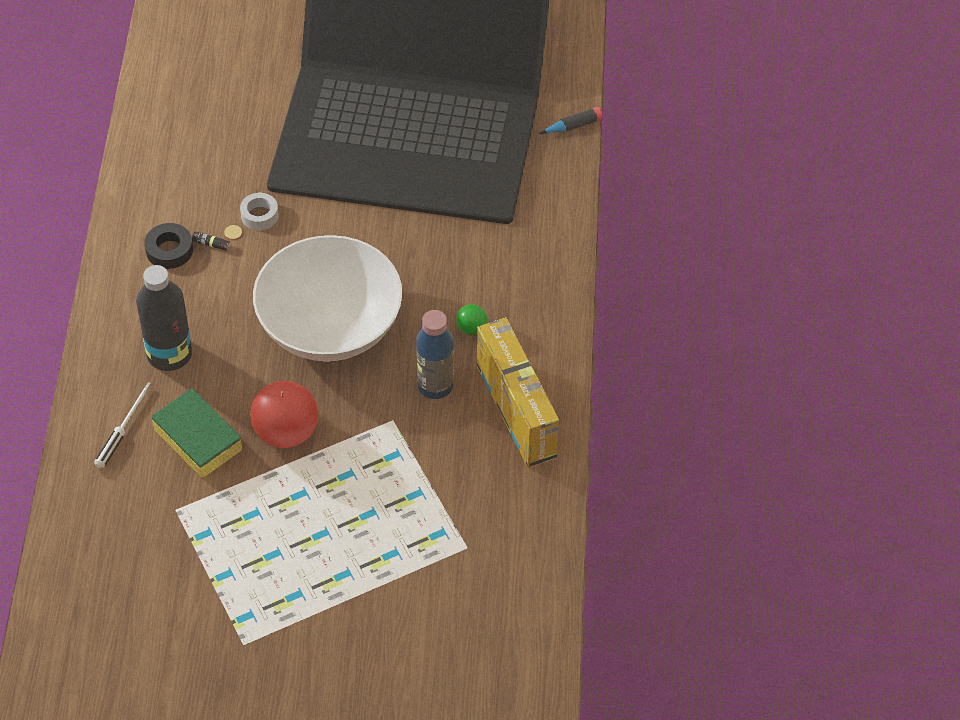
How far does the bottle at pixel [163, 321] lie from the point of view of this shot?
9.3 ft
How far does the spot at [599, 445] lie from the point of view of this shot?
12.2 ft
How far does the spot at [126, 365] lie from the point of view of this shot?
9.5 ft
How far does the spot at [547, 33] lie from the point of view of this shot?
10.7 ft
How far does the spot at [269, 277] lie from the point of view of this shot?
9.6 ft
How far does the spot at [515, 187] lie from the point of view of this shot?
10.1 ft
